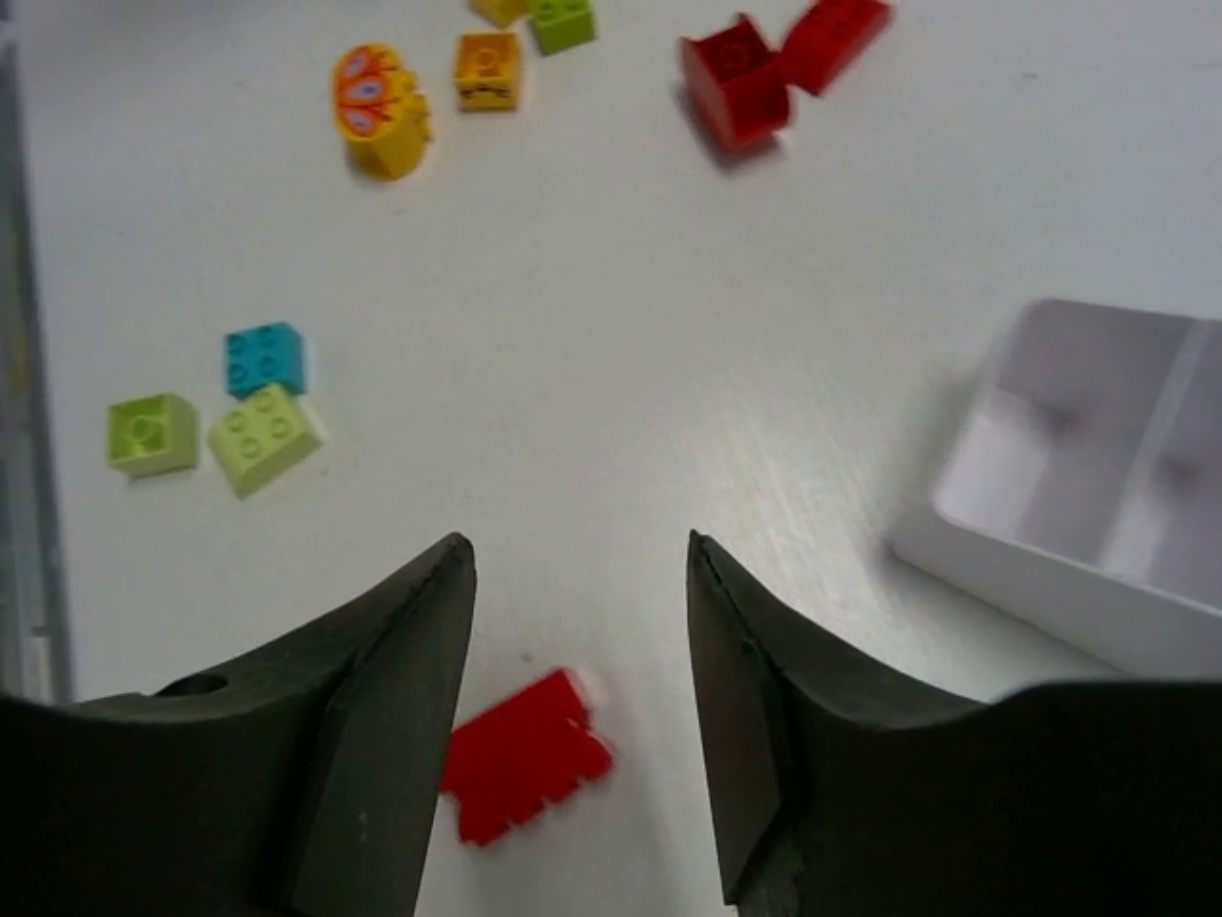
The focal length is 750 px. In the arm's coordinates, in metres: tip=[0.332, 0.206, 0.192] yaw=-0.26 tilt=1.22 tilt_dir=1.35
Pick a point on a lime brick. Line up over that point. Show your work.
Lime brick: pixel (264, 434)
Spot straight below the gripper: (641, 644)
Gap right in the picture ≈ -0.173 m
Gap up in the picture ≈ 0.092 m
Picture right, in the arm's axes = (cos(yaw), sin(yaw)) = (cos(-0.26), sin(-0.26)) = (0.966, -0.257)
Picture up, in the arm's axes = (-sin(yaw), cos(yaw)) = (0.257, 0.966)
Move = gap right × picture right + gap up × picture up = -0.173 × (0.966, -0.257) + 0.092 × (0.257, 0.966) = (-0.143, 0.133) m
Target = tip + move = (0.332, 0.206) + (-0.143, 0.133) = (0.189, 0.339) m
Length of the move = √((-0.143)² + 0.133²) = 0.195 m
Lined up before moving (within 0.02 m)? 0.195 ≥ 0.02, so no
